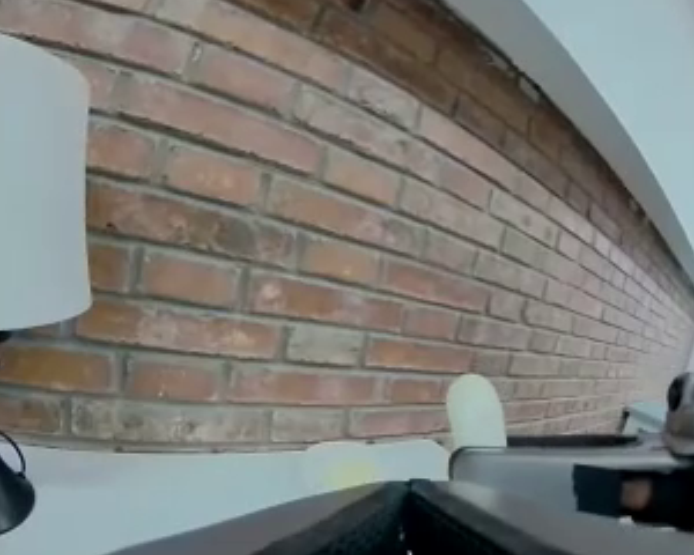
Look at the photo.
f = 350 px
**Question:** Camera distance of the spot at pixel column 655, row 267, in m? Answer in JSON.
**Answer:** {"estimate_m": 1.041}

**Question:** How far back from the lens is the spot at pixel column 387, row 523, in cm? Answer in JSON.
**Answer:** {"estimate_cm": 8.6}

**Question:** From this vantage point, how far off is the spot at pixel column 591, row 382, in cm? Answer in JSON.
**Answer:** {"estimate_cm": 89.0}

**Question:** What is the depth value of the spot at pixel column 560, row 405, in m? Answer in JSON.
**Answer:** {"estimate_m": 0.809}

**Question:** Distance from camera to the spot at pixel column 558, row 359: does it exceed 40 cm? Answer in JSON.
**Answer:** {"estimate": true}

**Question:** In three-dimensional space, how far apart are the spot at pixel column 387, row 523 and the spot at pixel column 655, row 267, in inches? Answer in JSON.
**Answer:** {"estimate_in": 59.8}

